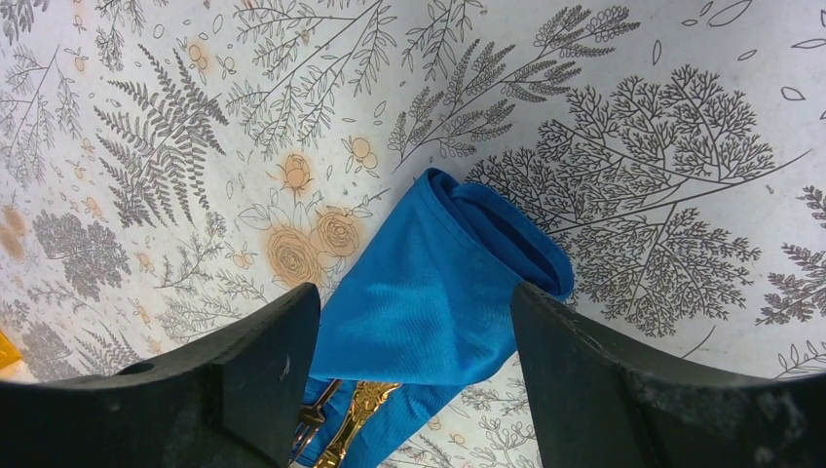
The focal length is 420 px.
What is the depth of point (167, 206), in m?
0.285
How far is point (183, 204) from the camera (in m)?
0.277
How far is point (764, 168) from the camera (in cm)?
14.1
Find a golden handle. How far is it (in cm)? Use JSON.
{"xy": [371, 394], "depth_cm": 25.3}
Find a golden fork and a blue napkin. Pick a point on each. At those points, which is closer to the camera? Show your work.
Golden fork: at (311, 416), depth ≈ 28.1 cm
Blue napkin: at (417, 329), depth ≈ 19.7 cm
Depths: 19.7 < 28.1
Closer: blue napkin
